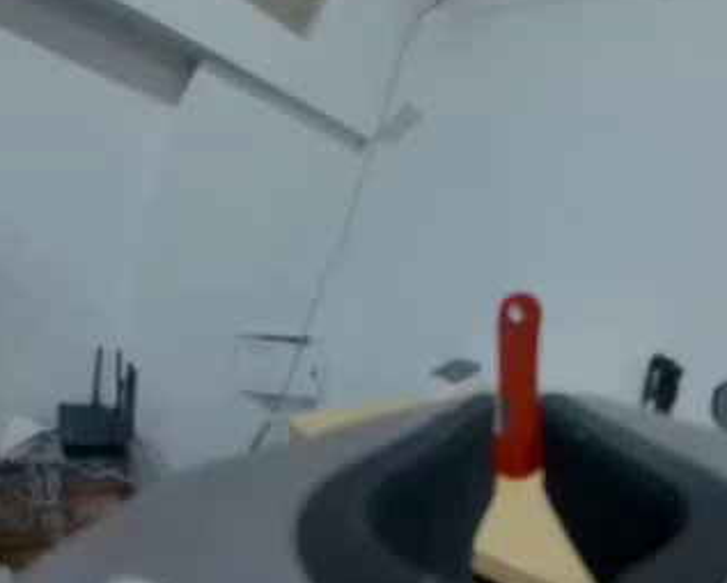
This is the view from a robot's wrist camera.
Comparing the spot at pixel column 258, row 288 and the spot at pixel column 540, row 434, the smaller distance from the camera belongs to the spot at pixel column 540, row 434.
From the lens, the spot at pixel column 384, row 118 is about 1.28 m away.
Looking through the camera, the spot at pixel column 524, row 249 is about 0.90 m away.
The spot at pixel column 693, row 434 lies at roughly 0.05 m from the camera.
The distance between the lens and the spot at pixel column 317, row 359 is 1.31 m.
Seen from the camera, the spot at pixel column 416, row 251 lies at a depth of 1.20 m.
The vector from the spot at pixel column 416, row 251 to the spot at pixel column 384, row 118 has a length of 0.56 m.
